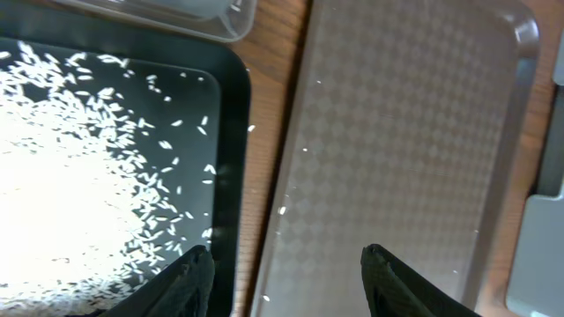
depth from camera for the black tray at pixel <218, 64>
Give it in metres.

0.183 meters

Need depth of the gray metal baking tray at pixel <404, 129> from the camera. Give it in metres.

0.281 meters

